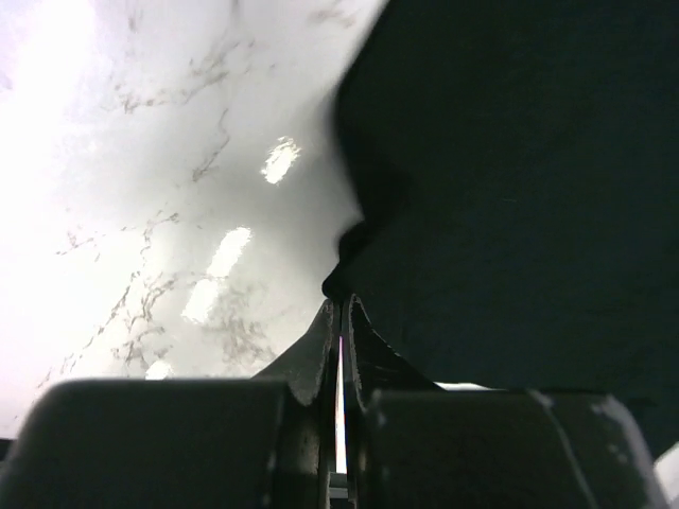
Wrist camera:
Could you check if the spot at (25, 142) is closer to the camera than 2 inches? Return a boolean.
False
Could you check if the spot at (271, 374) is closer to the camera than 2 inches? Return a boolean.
False
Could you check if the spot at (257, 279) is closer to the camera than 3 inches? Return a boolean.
False
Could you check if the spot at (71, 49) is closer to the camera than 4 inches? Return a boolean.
False
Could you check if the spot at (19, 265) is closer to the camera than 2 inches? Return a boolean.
False
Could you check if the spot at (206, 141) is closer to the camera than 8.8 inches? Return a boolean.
True
